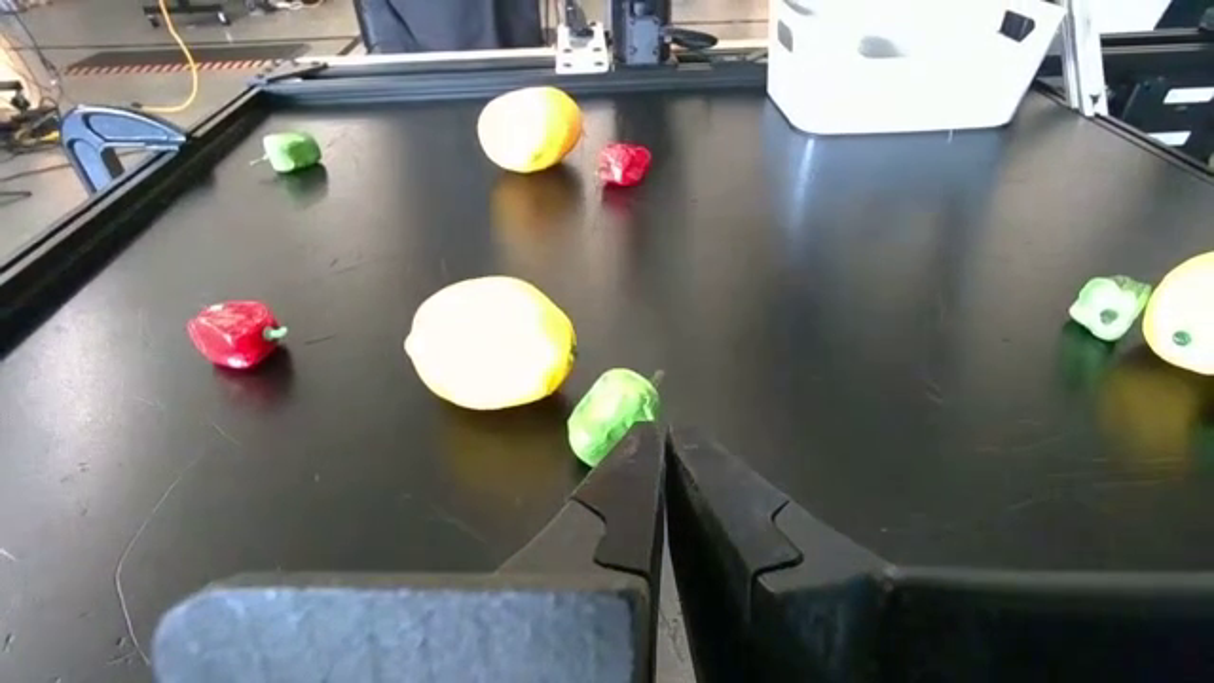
**Question:** Could you tell me the width of the yellow plastic lemon @ <490, 342>?
**Answer:** 6.8 cm.

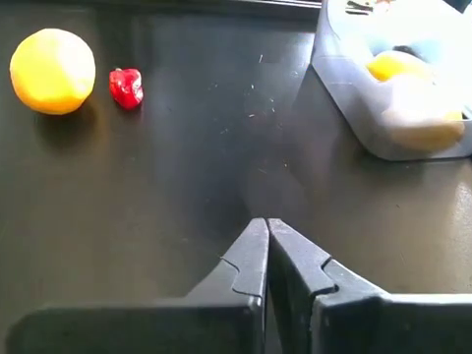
**Question:** Could you tell me the width of the red pepper?
**Answer:** 2.7 cm.

